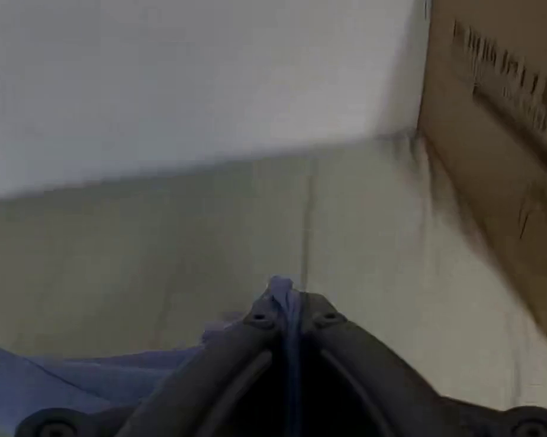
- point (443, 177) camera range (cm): 64
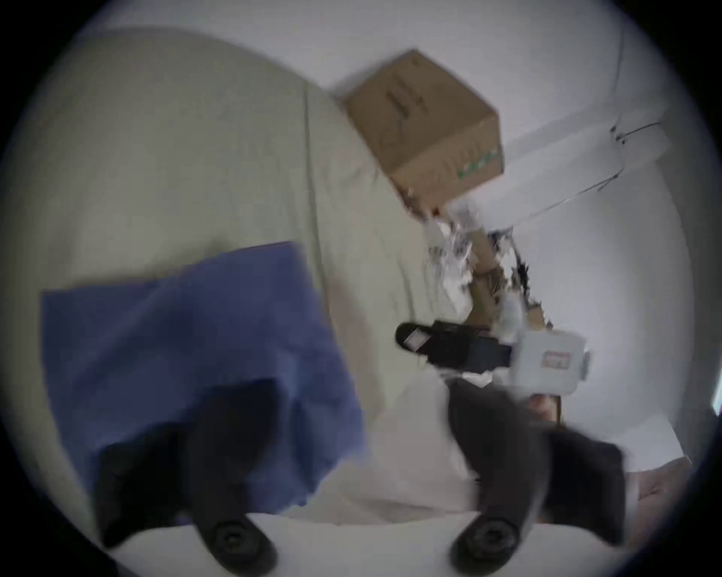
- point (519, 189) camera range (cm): 182
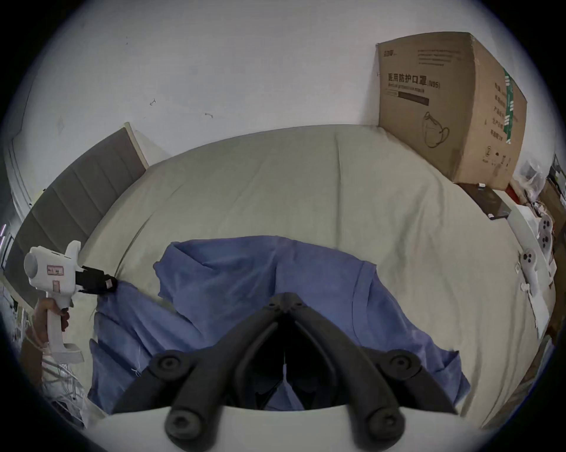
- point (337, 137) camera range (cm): 58
